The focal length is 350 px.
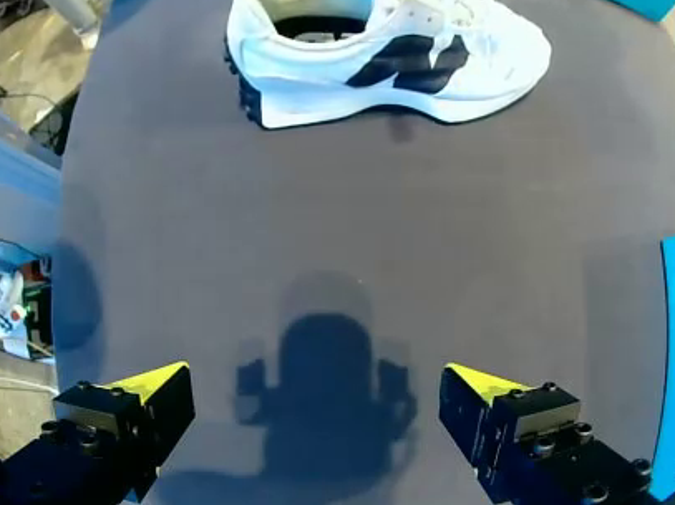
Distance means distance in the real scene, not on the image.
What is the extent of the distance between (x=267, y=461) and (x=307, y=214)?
0.200 meters

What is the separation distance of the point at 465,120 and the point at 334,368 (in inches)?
9.32

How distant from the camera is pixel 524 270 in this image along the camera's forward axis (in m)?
0.262

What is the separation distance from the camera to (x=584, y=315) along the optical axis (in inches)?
10.12

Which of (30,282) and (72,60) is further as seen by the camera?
(72,60)

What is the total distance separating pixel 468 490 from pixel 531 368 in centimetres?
11.9

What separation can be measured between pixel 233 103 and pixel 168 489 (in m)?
0.353

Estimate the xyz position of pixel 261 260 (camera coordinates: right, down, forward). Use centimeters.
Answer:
(-5.8, 0.6, 26.1)

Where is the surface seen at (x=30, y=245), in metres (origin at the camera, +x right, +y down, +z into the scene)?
(-0.647, -0.009, 0.527)

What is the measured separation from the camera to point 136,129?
27.7 centimetres

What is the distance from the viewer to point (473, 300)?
0.849ft

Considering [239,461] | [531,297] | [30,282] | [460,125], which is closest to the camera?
[239,461]

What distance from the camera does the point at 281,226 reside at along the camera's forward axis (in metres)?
0.265

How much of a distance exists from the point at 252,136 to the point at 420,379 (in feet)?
0.783

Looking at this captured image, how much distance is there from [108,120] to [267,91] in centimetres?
18.2

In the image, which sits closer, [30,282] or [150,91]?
[150,91]

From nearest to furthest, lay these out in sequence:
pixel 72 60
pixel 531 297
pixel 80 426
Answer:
pixel 80 426 → pixel 531 297 → pixel 72 60

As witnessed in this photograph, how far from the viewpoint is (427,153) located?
0.906 feet

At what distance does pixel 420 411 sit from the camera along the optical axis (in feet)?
0.806

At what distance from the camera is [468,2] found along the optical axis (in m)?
0.207

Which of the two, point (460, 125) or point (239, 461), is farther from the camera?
point (460, 125)

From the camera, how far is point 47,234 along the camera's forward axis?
557 millimetres

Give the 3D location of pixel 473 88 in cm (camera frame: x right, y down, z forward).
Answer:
(11.1, -13.1, 24.4)
